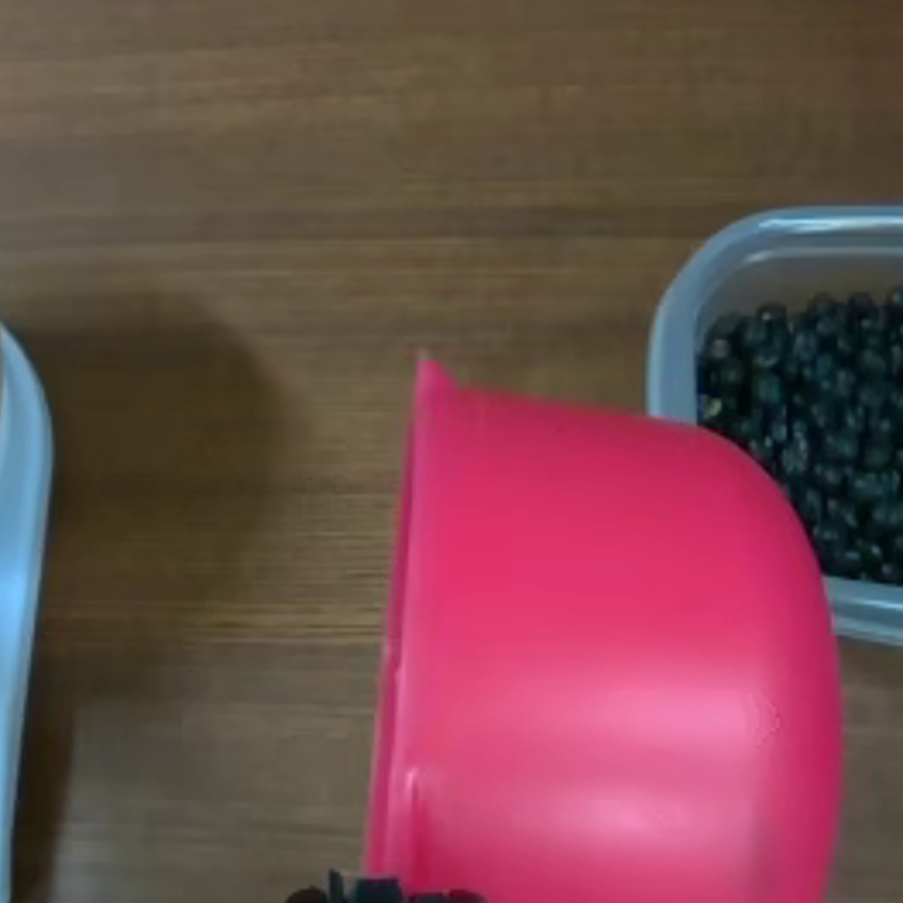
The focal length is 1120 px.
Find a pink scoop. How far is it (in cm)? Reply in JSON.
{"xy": [612, 726], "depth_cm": 10.8}
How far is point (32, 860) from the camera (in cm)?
33.4
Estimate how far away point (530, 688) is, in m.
0.108
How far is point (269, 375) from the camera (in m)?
0.389
